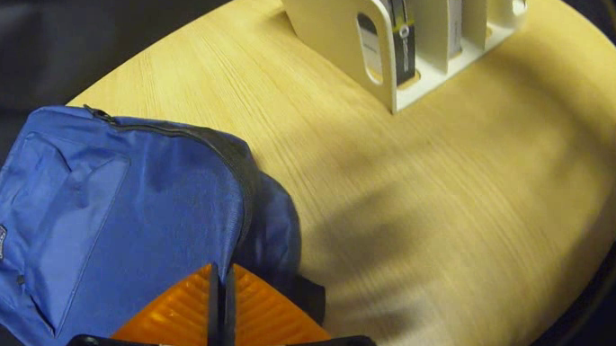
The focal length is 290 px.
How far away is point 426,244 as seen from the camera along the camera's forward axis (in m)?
0.231

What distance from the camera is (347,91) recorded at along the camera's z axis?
32.8 centimetres

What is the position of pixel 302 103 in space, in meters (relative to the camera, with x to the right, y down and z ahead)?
(-0.004, -0.092, 0.334)

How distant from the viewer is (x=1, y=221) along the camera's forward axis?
0.189 meters

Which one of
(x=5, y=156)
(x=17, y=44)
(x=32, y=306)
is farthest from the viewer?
(x=5, y=156)

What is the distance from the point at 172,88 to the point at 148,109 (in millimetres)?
56

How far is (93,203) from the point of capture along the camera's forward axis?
211 millimetres

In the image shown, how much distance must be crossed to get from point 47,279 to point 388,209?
1.062 ft

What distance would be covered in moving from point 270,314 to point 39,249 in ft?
0.832

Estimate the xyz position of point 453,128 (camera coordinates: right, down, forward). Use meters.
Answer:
(0.160, -0.047, 0.277)

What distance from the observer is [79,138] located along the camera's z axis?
0.779ft

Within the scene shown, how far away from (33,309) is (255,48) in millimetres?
498

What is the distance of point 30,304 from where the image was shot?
14.7cm

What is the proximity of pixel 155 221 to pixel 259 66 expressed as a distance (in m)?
0.295

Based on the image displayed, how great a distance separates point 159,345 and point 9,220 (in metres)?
0.320

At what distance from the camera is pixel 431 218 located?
9.50 inches

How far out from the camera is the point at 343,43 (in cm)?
27.3

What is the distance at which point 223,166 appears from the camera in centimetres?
20.3

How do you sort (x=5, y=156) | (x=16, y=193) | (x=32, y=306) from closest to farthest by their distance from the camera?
1. (x=32, y=306)
2. (x=16, y=193)
3. (x=5, y=156)

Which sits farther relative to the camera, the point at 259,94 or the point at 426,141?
the point at 259,94

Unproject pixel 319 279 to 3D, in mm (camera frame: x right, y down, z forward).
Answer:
(16, 103, 234)

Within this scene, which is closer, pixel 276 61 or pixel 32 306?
pixel 32 306
